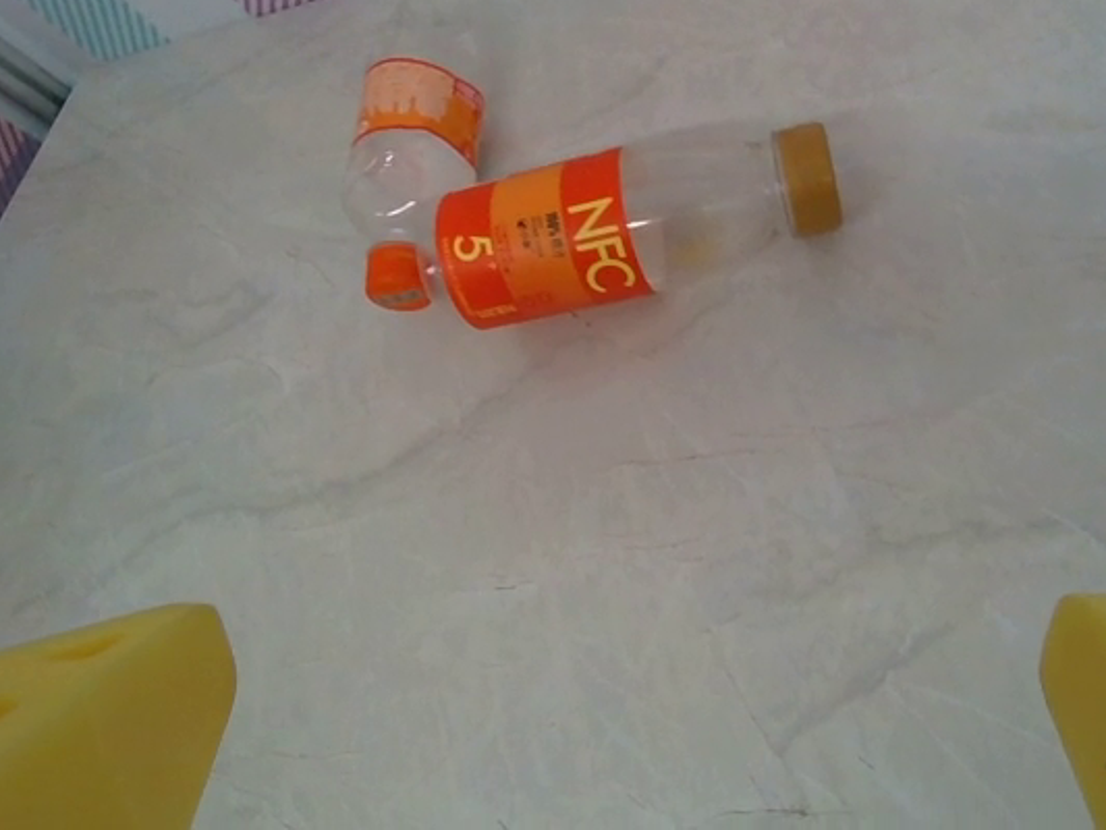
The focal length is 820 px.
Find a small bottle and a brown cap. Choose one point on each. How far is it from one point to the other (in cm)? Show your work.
Small bottle: pixel (623, 223), depth: about 28.9 cm
Brown cap: pixel (804, 146), depth: about 28.4 cm
Gap across the image: about 6.8 cm
Depth gap = 28.9 - 28.4 = 0.5 cm
Straight-line distance = sqrt(gap across the image^2 + depth gap^2) = sqrt(6.8^2 + 0.5^2) = 6.8 cm
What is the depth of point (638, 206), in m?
0.291
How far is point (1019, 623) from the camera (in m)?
0.232
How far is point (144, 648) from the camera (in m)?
0.079
